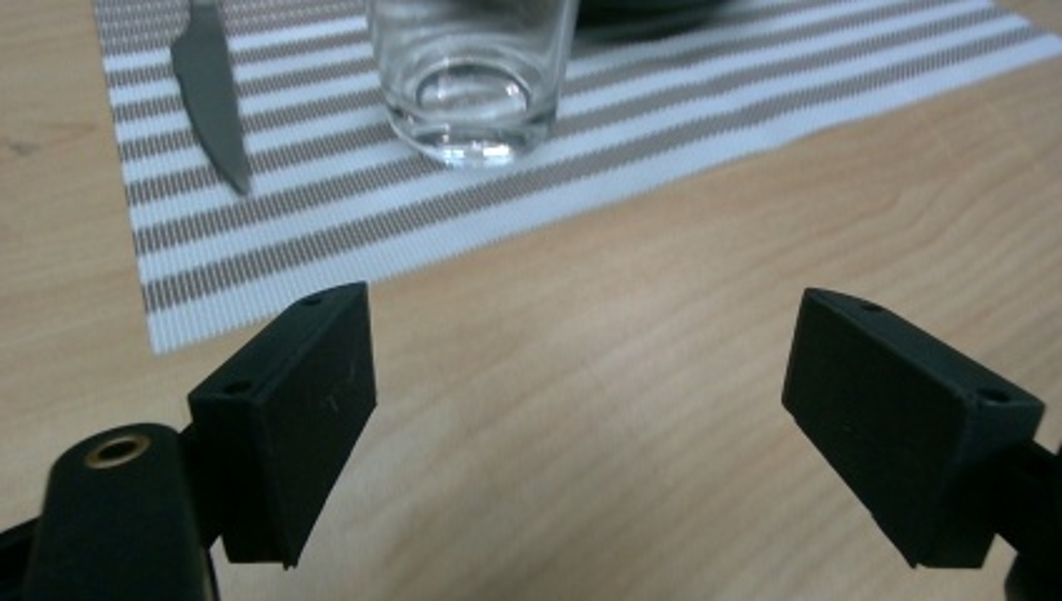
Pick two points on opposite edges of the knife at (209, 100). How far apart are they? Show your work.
Physical size: about 1.8 cm
Endpoints: (184, 105), (235, 95)
Apparent size = sqrt((235 - 184)^2 + (105 - 95)^2) = 52 px
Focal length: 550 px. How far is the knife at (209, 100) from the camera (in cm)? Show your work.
Distance = focal length * physical size / apparent size = 550 * 1.8 / 52 = 19.0 cm
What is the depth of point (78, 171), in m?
0.179
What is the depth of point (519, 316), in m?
0.159
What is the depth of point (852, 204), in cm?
20.1
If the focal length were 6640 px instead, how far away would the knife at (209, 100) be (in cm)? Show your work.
Distance = focal length * physical size / apparent size = 6640 * 1.8 / 52 = 229.8 cm
